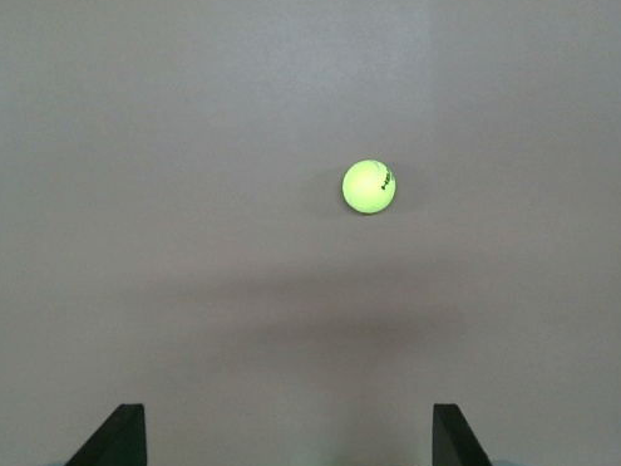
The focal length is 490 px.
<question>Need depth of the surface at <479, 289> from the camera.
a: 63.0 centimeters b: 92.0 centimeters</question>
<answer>a</answer>
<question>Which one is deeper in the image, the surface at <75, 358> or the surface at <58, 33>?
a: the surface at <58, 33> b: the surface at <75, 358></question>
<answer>b</answer>
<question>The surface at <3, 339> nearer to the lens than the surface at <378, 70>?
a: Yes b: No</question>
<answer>b</answer>
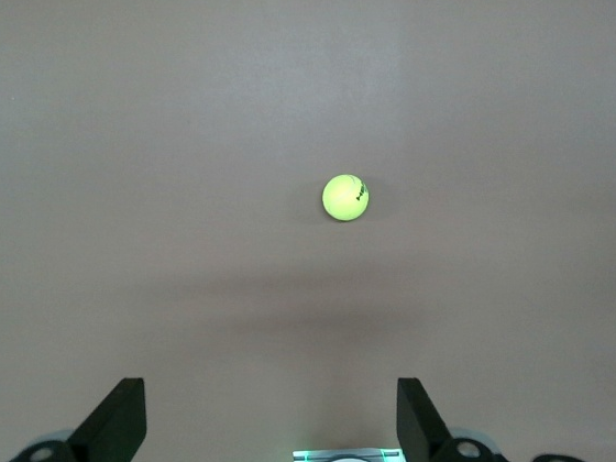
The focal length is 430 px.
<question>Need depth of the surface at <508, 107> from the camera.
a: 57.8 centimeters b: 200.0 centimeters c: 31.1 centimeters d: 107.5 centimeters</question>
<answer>a</answer>
